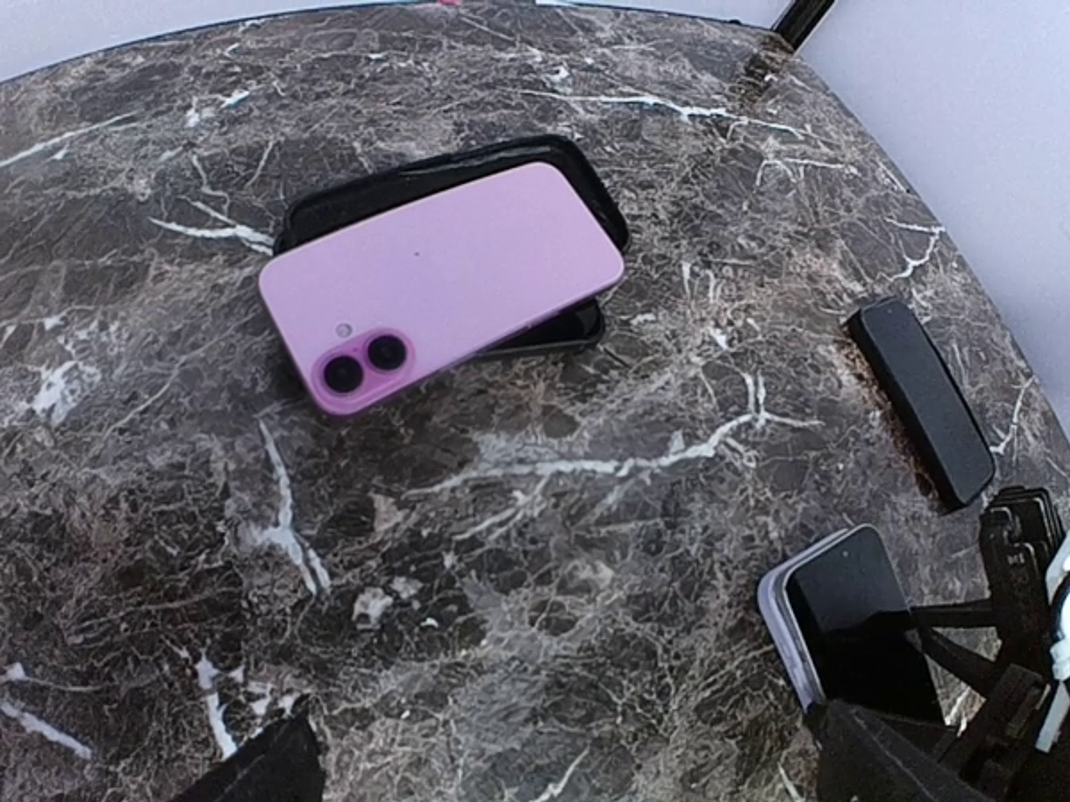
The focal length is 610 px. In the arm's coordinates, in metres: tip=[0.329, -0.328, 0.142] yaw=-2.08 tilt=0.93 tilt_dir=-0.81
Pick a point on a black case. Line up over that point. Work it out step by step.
Black case: pixel (363, 197)
Going straight down, the gripper lands at: (441, 729)
Error right in the image ≈ -0.054 m
Error up in the image ≈ 0.201 m
Image right, in the arm's axes = (cos(yaw), sin(yaw)) = (cos(-2.08), sin(-2.08)) = (-0.487, -0.873)
Image up, in the arm's axes = (-sin(yaw), cos(yaw)) = (0.873, -0.487)
Move = error right × image right + error up × image up = -0.054 × (-0.487, -0.873) + 0.201 × (0.873, -0.487) = (0.202, -0.051) m
New position = tip + move = (0.329, -0.328) + (0.202, -0.051) = (0.531, -0.379) m
Length of the move = √(0.202² + (-0.051)²) = 0.208 m
Lined up to begin with (within 0.02 m)? 0.208 ≥ 0.02, so no
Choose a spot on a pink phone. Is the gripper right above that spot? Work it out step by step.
Pink phone: pixel (399, 295)
Going straight down, the gripper lands at: (441, 729)
Error right in the image ≈ -0.031 m
Error up in the image ≈ 0.152 m
Image right, in the arm's axes = (cos(yaw), sin(yaw)) = (cos(-2.08), sin(-2.08)) = (-0.487, -0.873)
Image up, in the arm's axes = (-sin(yaw), cos(yaw)) = (0.873, -0.487)
Move = error right × image right + error up × image up = -0.031 × (-0.487, -0.873) + 0.152 × (0.873, -0.487) = (0.148, -0.047) m
New position = tip + move = (0.329, -0.328) + (0.148, -0.047) = (0.477, -0.375) m
Length of the move = √(0.148² + (-0.047)²) = 0.155 m
Lined up (within 0.02 m)? 0.155 ≥ 0.02, so no
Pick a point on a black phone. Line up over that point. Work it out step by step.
Black phone: pixel (911, 370)
Going straight down, the gripper lands at: (441, 729)
Error right in the image ≈ 0.293 m
Error up in the image ≈ 0.201 m
Image right, in the arm's axes = (cos(yaw), sin(yaw)) = (cos(-2.08), sin(-2.08)) = (-0.487, -0.873)
Image up, in the arm's axes = (-sin(yaw), cos(yaw)) = (0.873, -0.487)
Move = error right × image right + error up × image up = 0.293 × (-0.487, -0.873) + 0.201 × (0.873, -0.487) = (0.033, -0.354) m
New position = tip + move = (0.329, -0.328) + (0.033, -0.354) = (0.362, -0.682) m
Length of the move = √(0.033² + (-0.354)²) = 0.356 m
Lined up to begin with (within 0.02 m)? 0.356 ≥ 0.02, so no
